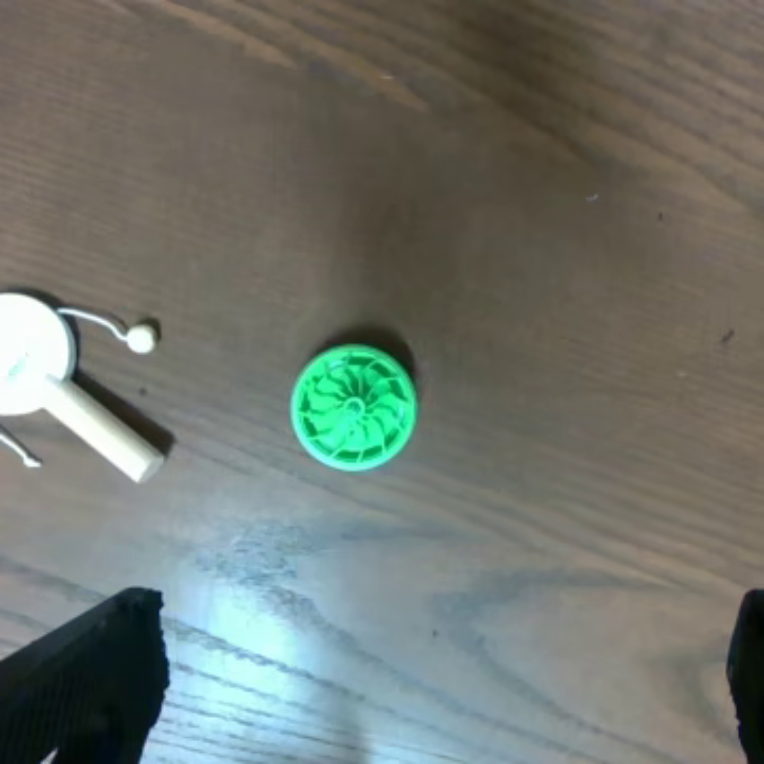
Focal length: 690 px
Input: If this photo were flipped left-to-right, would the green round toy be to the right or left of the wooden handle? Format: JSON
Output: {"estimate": "left"}
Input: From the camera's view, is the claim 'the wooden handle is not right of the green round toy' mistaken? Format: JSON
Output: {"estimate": "no"}
